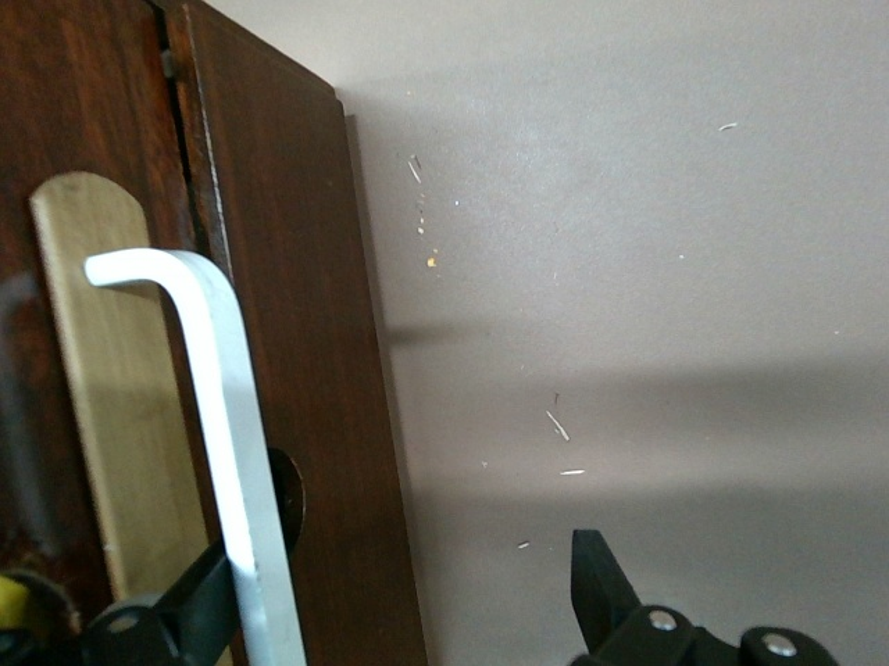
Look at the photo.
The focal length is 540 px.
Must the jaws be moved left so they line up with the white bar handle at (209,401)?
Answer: yes
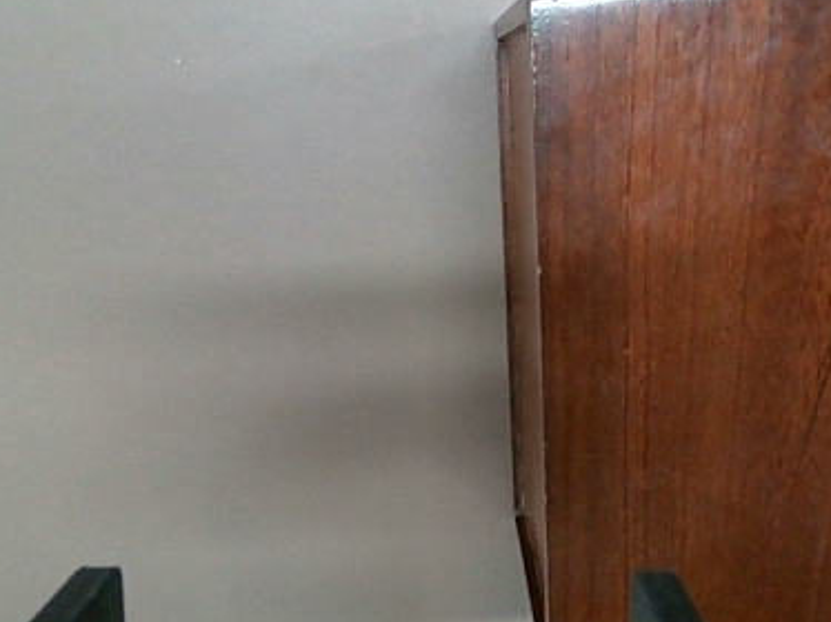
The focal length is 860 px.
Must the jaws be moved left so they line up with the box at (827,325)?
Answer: no
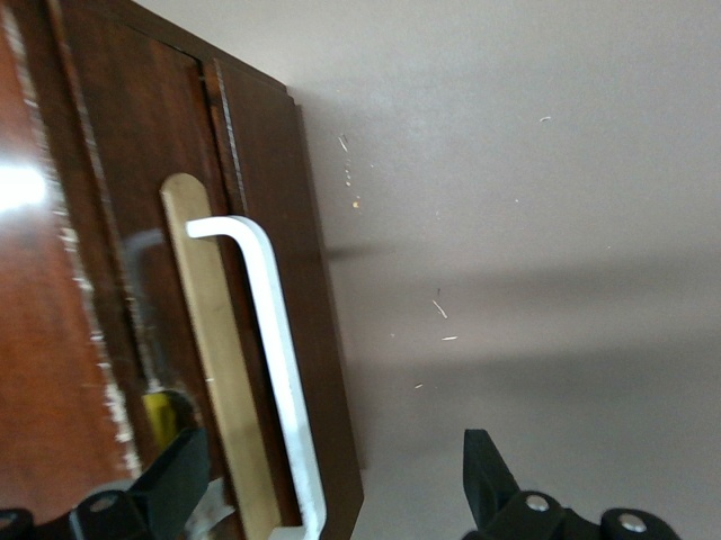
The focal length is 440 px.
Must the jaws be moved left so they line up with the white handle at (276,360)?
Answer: yes
